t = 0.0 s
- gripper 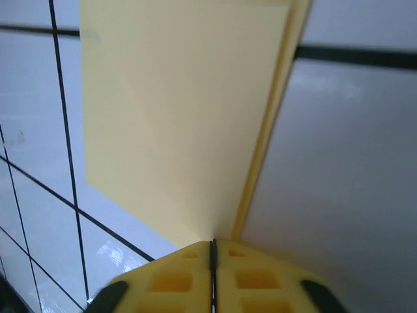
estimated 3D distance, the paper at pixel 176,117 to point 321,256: 0.065 m
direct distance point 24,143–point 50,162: 0.035 m
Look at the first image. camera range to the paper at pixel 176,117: 0.093 m
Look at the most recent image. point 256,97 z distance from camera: 0.074 m
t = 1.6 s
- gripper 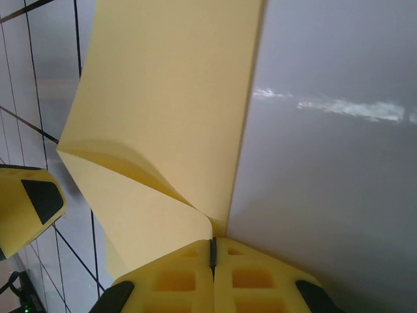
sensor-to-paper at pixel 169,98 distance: 0.099 m
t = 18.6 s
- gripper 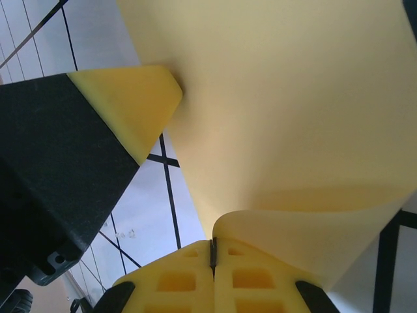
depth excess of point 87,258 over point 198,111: 0.245 m
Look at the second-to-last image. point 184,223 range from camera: 0.106 m
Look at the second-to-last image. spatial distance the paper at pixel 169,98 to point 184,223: 0.051 m
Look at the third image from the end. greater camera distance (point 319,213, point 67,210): Point 67,210
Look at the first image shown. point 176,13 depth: 0.081 m
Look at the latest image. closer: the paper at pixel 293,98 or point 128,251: The paper at pixel 293,98
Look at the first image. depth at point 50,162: 0.164 m
